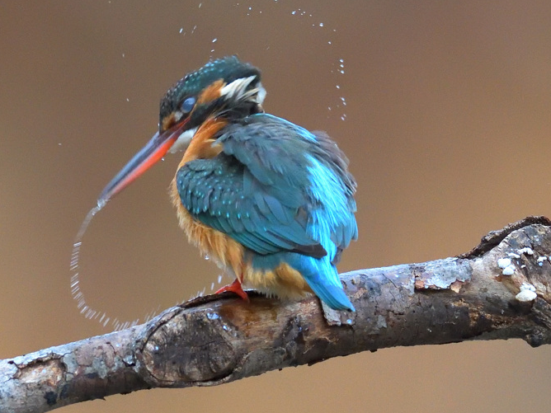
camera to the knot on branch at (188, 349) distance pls 44.1 centimetres
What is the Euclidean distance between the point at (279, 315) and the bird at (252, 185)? 4.8 centimetres
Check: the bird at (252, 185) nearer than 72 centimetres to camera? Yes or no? yes
